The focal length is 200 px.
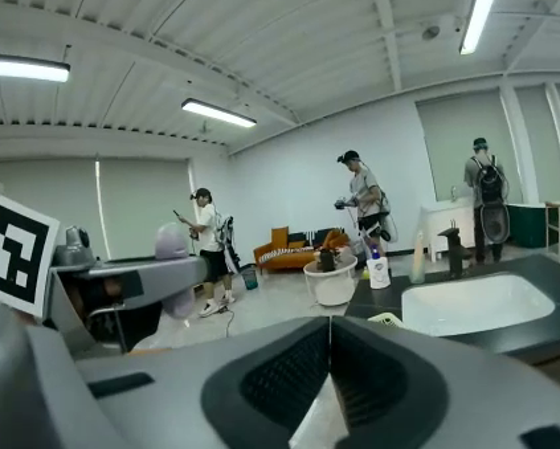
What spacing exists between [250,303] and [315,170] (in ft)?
7.839

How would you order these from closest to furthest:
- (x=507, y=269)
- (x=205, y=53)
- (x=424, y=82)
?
(x=507, y=269) → (x=205, y=53) → (x=424, y=82)

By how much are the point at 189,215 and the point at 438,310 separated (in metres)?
4.121

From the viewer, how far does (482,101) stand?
1703 mm

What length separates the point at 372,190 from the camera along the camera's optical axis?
6.798 ft

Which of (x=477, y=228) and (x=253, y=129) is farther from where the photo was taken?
(x=253, y=129)

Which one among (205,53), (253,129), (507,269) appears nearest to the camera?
(507,269)

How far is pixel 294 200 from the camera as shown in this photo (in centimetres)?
373.6

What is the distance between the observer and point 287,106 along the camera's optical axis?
301.3cm

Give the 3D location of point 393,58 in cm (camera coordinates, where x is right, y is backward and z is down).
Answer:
(119.9, -161.7, -193.9)

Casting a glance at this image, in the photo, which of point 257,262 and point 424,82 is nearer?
point 424,82

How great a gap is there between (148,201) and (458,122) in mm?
5216

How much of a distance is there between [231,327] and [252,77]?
2914 mm

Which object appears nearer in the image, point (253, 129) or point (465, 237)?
point (465, 237)

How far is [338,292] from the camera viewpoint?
75.98 inches

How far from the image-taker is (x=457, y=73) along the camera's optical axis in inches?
65.70

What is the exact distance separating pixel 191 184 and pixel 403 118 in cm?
400.4

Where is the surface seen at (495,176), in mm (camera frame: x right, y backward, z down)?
(2286, -1319, -517)

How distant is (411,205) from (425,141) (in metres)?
1.057

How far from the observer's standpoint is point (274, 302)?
249.8 cm

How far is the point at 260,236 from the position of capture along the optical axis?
433.7 cm

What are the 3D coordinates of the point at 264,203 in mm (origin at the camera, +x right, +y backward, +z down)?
(-331, -4133, -431)

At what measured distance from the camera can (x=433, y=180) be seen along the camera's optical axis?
7.739 ft
